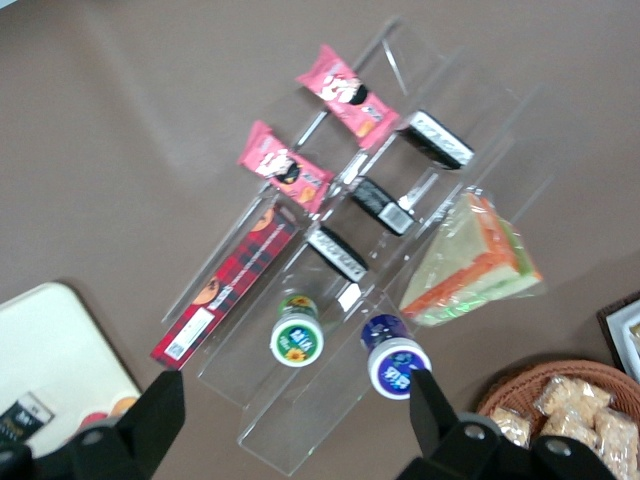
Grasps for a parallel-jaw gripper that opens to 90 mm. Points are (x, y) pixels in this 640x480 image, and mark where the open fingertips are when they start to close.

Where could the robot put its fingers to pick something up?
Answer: [[362, 222], [392, 186]]

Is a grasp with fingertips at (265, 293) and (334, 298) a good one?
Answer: No

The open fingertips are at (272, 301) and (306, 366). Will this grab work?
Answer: Yes

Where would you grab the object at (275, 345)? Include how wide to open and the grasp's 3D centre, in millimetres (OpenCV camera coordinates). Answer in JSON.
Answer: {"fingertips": [[264, 329], [331, 332]], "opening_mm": 76, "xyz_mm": [-30, 102, 435]}

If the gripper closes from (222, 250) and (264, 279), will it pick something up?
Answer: Yes

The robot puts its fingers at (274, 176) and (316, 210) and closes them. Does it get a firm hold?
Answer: No

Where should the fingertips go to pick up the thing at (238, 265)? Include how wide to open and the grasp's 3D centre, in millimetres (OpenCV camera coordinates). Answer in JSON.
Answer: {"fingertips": [[206, 269], [246, 300]], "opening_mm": 64, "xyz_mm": [-122, 56, 482]}

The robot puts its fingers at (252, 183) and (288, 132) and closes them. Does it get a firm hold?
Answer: Yes

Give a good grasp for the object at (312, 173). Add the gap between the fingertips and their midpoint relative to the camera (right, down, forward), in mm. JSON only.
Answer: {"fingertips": [[257, 178], [285, 139]], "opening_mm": 62, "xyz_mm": [-68, -105, 500]}

